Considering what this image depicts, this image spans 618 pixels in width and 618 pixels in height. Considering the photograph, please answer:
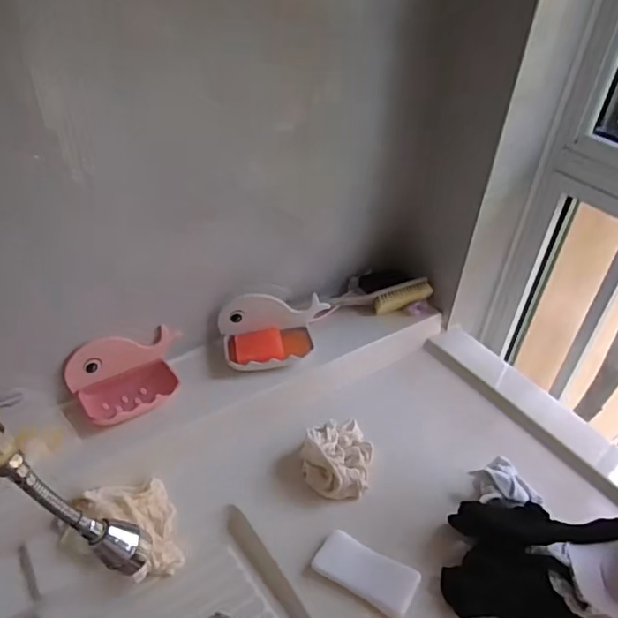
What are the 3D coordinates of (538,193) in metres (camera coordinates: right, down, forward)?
(0.314, -0.152, 0.828)

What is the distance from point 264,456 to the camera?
0.731 m

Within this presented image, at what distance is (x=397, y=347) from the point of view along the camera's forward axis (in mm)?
872

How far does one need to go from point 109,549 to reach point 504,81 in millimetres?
653

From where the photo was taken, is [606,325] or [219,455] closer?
[219,455]

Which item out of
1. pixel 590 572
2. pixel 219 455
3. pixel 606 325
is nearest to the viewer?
pixel 590 572

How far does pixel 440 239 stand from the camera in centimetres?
85.0

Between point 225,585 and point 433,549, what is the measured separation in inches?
9.41

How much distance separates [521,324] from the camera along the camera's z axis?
0.948 meters

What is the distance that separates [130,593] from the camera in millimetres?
575

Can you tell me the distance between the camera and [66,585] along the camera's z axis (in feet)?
1.889

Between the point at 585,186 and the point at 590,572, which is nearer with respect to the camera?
the point at 590,572

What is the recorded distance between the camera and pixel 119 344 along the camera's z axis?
27.87 inches

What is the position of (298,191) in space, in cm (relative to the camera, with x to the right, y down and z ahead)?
(-1.7, -16.0, 81.1)

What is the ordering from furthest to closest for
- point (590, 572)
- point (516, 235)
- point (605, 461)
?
point (516, 235)
point (605, 461)
point (590, 572)

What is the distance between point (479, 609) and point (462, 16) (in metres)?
0.662

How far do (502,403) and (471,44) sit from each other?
0.452 metres

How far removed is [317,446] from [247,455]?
0.112 meters

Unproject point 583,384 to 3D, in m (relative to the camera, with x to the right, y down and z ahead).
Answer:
(0.574, 0.166, 1.215)

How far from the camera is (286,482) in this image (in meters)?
0.712

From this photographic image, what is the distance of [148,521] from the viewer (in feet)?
1.992

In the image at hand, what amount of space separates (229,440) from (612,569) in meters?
0.455

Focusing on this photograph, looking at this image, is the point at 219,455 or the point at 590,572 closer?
the point at 590,572
